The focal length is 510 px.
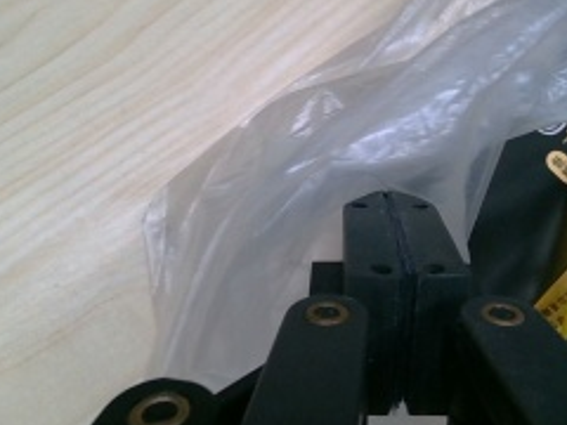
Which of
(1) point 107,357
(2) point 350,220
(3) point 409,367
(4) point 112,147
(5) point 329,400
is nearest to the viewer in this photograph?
(5) point 329,400

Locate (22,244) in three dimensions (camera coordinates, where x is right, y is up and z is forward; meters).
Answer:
(-0.093, -0.012, 0.197)

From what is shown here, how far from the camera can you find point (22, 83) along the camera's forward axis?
21.8 cm

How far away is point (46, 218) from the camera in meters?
0.200

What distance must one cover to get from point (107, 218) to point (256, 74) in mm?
82

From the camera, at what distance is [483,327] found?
0.071 m

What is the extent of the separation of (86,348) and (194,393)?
13.6 cm

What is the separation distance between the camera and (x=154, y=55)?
22.2 centimetres

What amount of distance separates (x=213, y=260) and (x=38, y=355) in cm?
6.8

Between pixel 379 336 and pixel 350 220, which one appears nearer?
pixel 379 336

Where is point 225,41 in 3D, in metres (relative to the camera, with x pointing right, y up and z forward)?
(-0.023, 0.072, 0.224)

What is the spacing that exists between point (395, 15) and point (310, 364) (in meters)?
0.200

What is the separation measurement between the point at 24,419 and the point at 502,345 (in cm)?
16.9

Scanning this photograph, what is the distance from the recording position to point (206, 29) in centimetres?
22.5

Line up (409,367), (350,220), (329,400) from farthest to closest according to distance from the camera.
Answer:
(350,220), (409,367), (329,400)

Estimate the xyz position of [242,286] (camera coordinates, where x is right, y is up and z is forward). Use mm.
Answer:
(-14, -26, 181)

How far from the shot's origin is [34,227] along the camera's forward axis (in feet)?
0.654

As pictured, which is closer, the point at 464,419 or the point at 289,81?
the point at 464,419

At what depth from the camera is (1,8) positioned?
229 mm

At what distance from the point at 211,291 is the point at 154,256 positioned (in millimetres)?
27

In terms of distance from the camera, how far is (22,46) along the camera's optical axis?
22.3 cm

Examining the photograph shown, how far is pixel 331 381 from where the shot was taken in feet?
0.205
